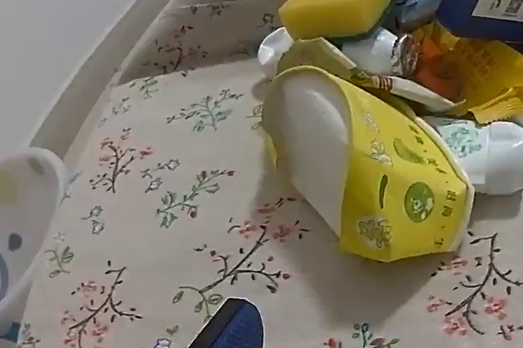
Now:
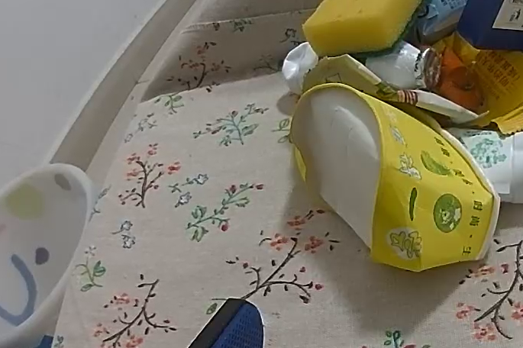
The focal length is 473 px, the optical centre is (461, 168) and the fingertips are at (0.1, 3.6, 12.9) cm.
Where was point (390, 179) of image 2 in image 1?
[360, 165]
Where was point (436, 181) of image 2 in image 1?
[408, 169]
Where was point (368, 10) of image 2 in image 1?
out of view
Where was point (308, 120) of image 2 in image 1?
[280, 104]
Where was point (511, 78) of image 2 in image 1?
[490, 68]
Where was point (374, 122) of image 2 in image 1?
[346, 107]
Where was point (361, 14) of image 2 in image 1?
out of view
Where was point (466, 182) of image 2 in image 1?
[440, 171]
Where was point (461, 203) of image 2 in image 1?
[434, 192]
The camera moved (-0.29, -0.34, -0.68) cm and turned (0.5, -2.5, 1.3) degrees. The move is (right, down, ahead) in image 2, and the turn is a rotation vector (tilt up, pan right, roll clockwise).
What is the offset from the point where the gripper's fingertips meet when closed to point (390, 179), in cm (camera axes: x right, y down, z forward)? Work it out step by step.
In image 1: (360, 165)
Lens distortion: small
Without the rotation = (360, 165) rotated by (-0.5, 2.5, -1.3) degrees = (381, 171)
Disparity in x = 381 - 390 = -9 px, too small to triangulate
Depth ~ 18.5 cm
Right of the camera = (x - centre x) * depth / focal length = (390 - 461) * 18.5 / 473 = -2.8 cm
Down from the camera = (y - centre y) * depth / focal length = (179 - 168) * 18.5 / 473 = 0.4 cm
Offset = (right, down, depth) - fingertips = (-2.8, 0.4, 18.5) - (0.1, 3.6, 12.9) = (-2.9, -3.2, 5.6) cm
Between the fingers? no
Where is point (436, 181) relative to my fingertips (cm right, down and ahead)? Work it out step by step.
In image 1: (408, 169)
Lens distortion: small
Without the rotation = (408, 169) rotated by (-0.5, 2.5, -1.3) degrees = (429, 174)
Disparity in x = 429 - 436 = -7 px, too small to triangulate
Depth ~ 20.3 cm
Right of the camera = (x - centre x) * depth / focal length = (436 - 461) * 20.3 / 473 = -1.1 cm
Down from the camera = (y - centre y) * depth / focal length = (181 - 168) * 20.3 / 473 = 0.6 cm
Offset = (right, down, depth) - fingertips = (-1.1, 0.6, 20.3) - (0.1, 3.6, 12.9) = (-1.2, -3.0, 7.4) cm
Between the fingers? no
